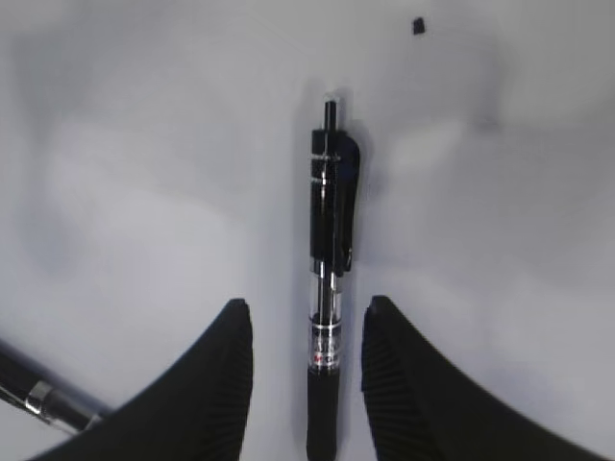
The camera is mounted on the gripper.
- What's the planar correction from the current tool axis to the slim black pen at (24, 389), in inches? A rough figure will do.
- The gripper should go 4in to the left and 2in down.
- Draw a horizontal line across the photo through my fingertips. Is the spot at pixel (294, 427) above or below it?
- The spot at pixel (294, 427) appears below the fingertips in the photo.
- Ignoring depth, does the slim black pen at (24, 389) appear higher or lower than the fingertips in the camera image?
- The slim black pen at (24, 389) is lower in the camera image.
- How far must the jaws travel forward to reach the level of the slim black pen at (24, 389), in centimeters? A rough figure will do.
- The slim black pen at (24, 389) is 3cm ahead.
